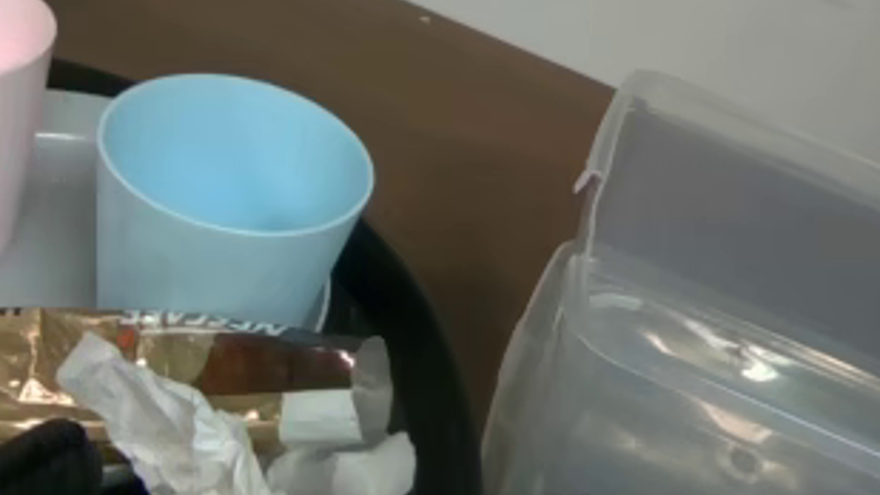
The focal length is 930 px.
the blue cup camera distance: 0.30m
estimated width of the blue cup: 0.07m
